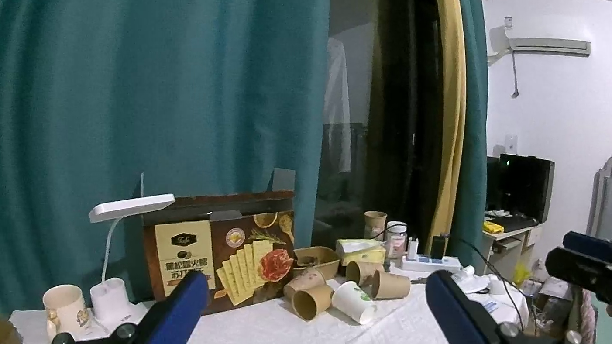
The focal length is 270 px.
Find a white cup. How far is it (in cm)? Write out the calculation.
Location: (349, 298)
Edge pixels: (347, 315), (363, 290)
Size in pixels = √((363 − 347)² + (315 − 290)²) = 30 px
Real size ≈ 6.1 cm
Depth = focal length × real size / size in pixels = 270 × 6.1 / 30 = 54.9 cm
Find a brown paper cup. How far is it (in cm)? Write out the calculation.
Location: (310, 302)
Edge pixels: (292, 308), (331, 298)
Size in pixels = √((331 − 292)² + (308 − 298)²) = 40 px
Real size ≈ 8.6 cm
Depth = focal length × real size / size in pixels = 270 × 8.6 / 40 = 58.0 cm
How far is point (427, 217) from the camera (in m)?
1.237
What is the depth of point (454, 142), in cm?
107.7
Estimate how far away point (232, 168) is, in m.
0.649
